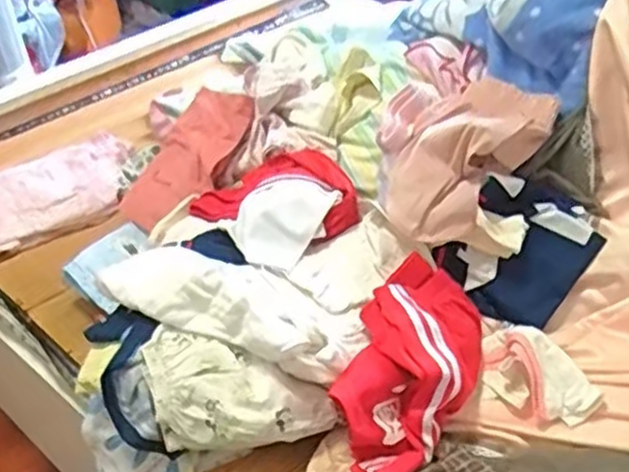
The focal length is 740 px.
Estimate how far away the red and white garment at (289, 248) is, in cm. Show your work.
Endpoints: (189, 205), (360, 219)
Physical size ~ 23.2 cm
Size in pixels = sqrt((360 - 189)**2 + (219 - 205)**2) = 172 px
Depth = focal length * physical size / size in pixels = 740 * 23.2 / 172 = 99.8 cm
